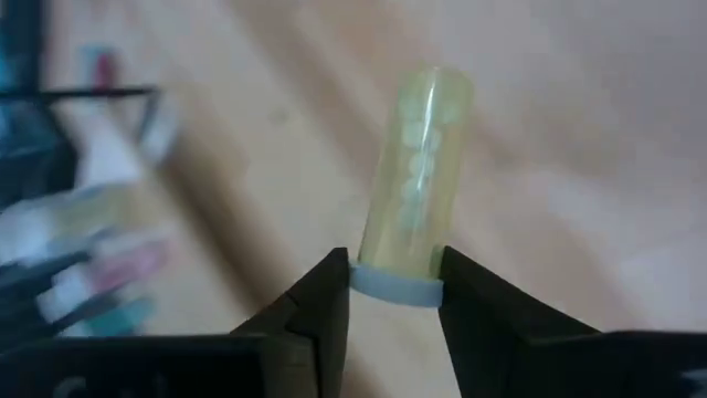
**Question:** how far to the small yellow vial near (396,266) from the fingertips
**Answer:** 0.017 m

